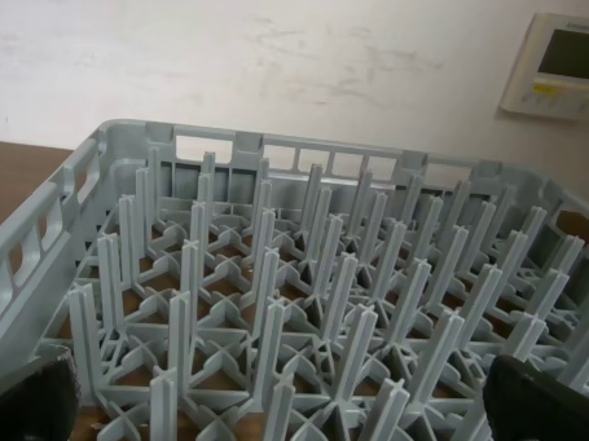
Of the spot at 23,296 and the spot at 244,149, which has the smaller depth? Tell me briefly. I'd say the spot at 23,296.
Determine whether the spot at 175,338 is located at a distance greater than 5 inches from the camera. Yes.
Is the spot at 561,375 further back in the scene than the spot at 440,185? No.
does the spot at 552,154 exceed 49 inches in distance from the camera No.
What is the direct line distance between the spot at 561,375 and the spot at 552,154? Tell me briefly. I'd say 17.5 inches.
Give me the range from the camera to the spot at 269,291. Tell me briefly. It's about 11.6 inches away.
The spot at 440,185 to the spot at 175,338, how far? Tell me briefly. Around 15.8 inches, point to point.
